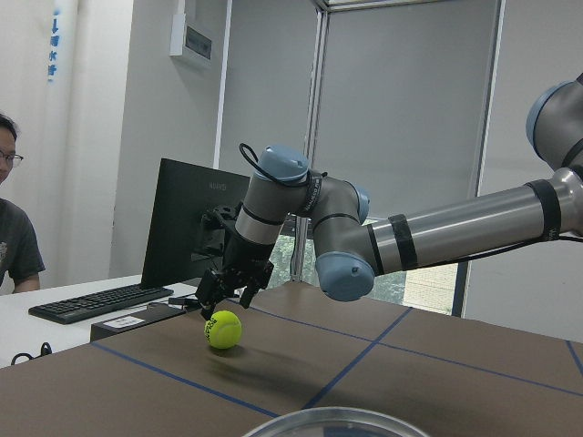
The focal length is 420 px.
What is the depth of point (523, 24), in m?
2.153
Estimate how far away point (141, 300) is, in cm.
134.1
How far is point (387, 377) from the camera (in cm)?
73.1
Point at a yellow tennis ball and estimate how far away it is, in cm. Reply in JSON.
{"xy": [223, 330], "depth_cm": 75.8}
